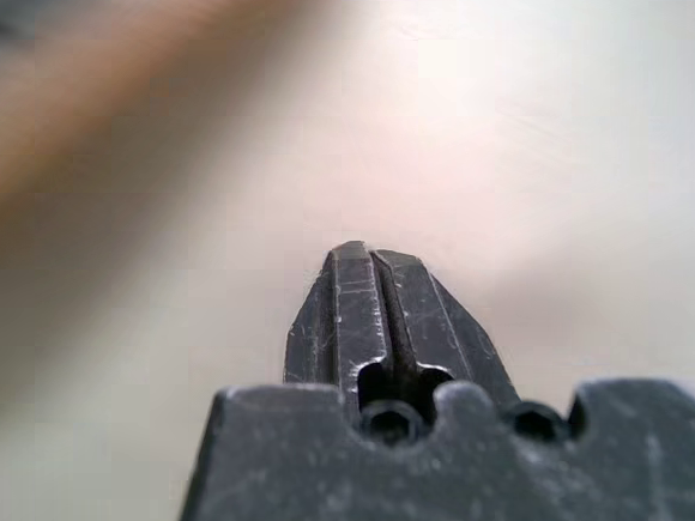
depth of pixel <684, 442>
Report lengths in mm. about 49 mm
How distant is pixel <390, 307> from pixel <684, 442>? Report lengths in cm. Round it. about 4 cm
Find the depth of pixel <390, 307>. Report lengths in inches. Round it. about 3 in
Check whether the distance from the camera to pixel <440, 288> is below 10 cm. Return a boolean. true
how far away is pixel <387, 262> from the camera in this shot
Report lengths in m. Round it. about 0.08 m
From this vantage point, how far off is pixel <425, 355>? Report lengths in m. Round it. about 0.06 m
